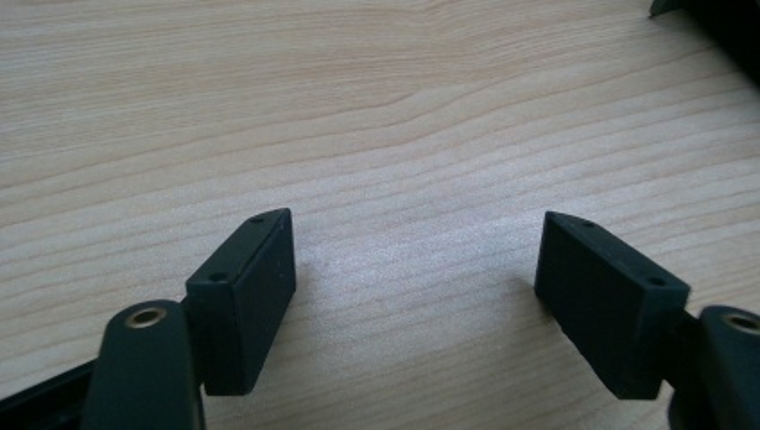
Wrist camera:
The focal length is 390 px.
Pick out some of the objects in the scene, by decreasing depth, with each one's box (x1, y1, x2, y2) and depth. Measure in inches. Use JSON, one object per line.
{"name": "black object", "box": [536, 211, 760, 430], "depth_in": 3.1}
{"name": "black object", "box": [0, 210, 296, 430], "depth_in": 2.5}

